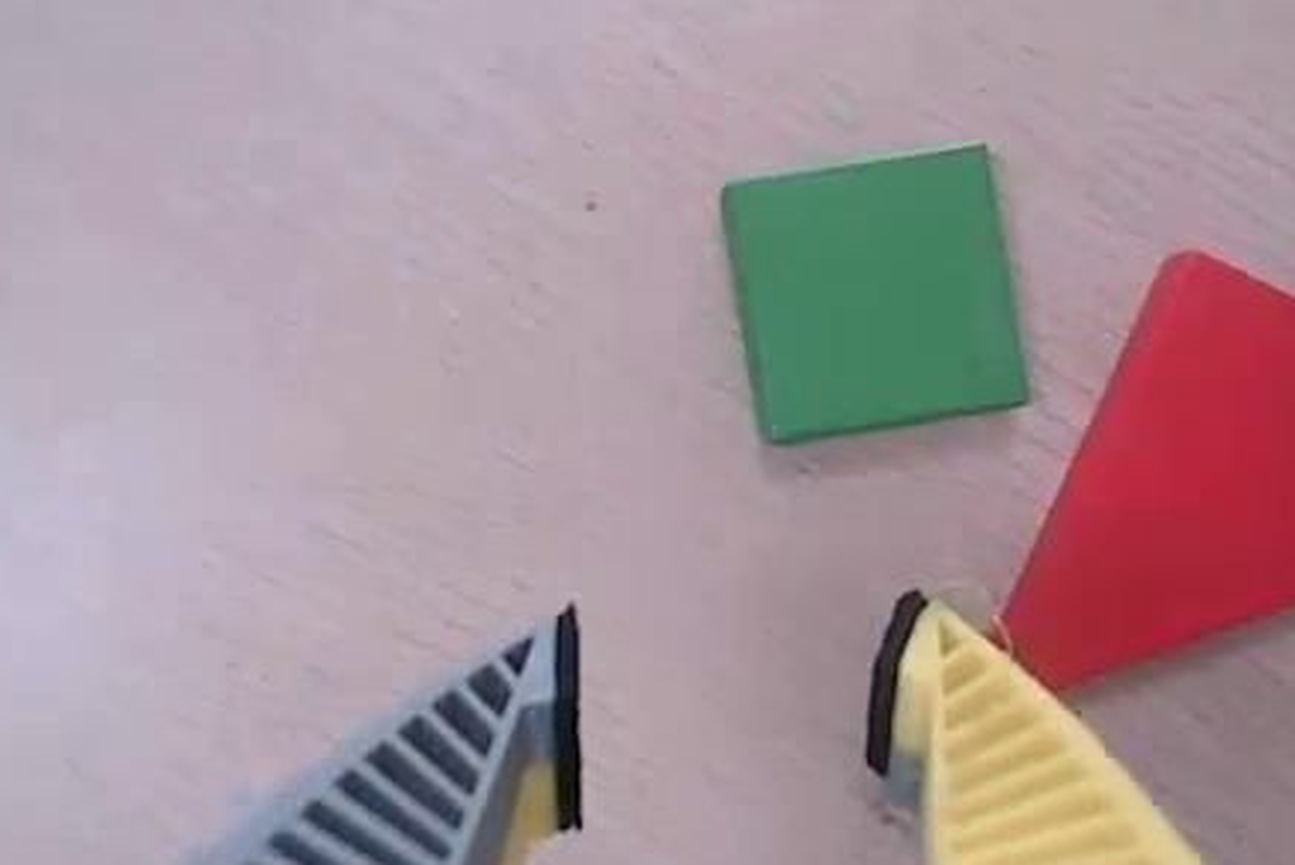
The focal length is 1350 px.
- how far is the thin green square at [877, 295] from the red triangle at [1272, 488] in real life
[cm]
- 6.1 centimeters
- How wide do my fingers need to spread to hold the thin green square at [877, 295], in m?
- 0.037 meters
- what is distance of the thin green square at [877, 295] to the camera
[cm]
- 18.0 centimeters
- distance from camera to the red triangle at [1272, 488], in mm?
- 185 millimeters
